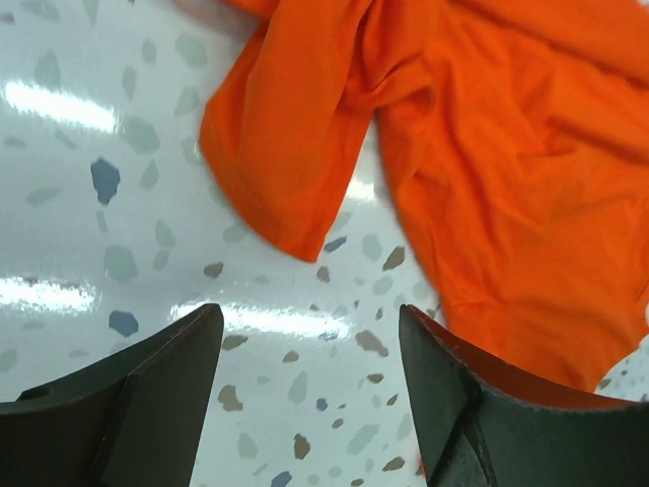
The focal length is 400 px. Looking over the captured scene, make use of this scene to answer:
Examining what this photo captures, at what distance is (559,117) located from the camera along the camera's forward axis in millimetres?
288

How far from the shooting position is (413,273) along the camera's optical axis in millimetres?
275

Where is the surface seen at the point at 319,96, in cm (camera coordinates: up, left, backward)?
(7.4, 0.6, -19.6)

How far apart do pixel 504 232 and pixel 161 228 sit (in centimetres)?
23.1

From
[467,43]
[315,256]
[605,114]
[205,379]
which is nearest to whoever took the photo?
[205,379]

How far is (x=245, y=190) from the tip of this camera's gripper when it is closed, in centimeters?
9.2

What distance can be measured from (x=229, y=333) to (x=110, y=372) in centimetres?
14.9

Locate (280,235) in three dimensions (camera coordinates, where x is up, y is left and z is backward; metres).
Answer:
(0.006, 0.029, -0.227)

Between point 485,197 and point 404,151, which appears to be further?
point 485,197

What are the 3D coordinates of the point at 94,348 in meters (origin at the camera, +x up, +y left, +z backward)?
(-0.052, 0.122, -0.201)

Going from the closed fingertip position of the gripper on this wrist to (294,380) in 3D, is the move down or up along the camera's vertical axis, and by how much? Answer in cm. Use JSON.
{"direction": "down", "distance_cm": 6.1}

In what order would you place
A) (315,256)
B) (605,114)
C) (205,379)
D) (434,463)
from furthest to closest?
(605,114) → (315,256) → (205,379) → (434,463)

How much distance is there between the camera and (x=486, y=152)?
267 millimetres

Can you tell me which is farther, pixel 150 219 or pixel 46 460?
pixel 150 219

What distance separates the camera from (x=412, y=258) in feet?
0.894

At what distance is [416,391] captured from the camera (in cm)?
12.1

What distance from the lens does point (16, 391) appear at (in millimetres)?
190

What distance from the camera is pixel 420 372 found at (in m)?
0.117

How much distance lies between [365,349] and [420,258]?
73 millimetres

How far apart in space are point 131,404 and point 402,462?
0.271 meters

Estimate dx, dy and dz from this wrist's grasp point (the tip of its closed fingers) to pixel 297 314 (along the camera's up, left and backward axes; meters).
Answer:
(-0.017, 0.012, -0.096)

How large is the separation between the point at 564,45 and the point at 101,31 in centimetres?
30.3

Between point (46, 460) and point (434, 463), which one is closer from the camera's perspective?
point (46, 460)

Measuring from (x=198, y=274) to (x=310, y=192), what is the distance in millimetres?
78

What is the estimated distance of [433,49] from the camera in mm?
242

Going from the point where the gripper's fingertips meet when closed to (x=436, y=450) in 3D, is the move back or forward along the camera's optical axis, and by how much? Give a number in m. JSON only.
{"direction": "back", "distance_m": 0.048}

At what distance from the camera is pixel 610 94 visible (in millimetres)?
320
